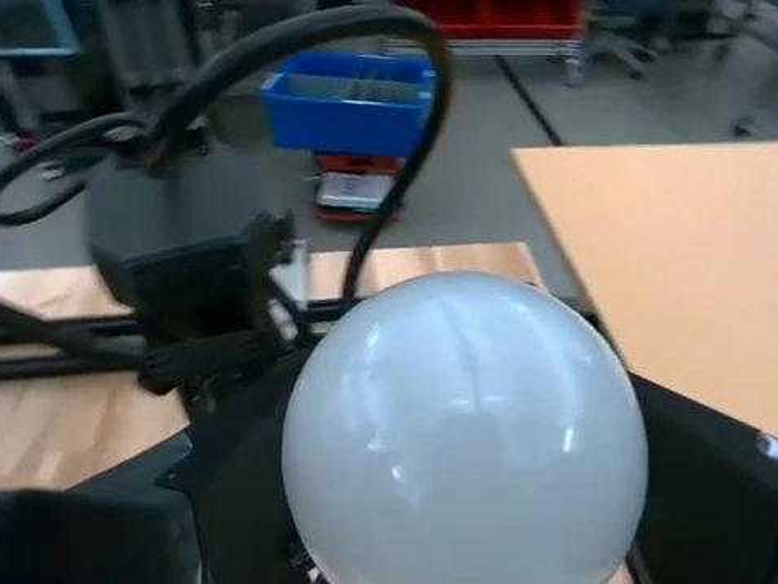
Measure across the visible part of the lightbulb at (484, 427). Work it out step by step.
True span ≈ 5.6 cm
Edge pixels: (284, 427), (644, 427)
Span in pixels = 644 − 284 = 360 px
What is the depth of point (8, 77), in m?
2.082
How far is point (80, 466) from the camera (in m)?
0.506
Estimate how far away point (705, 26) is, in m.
3.497
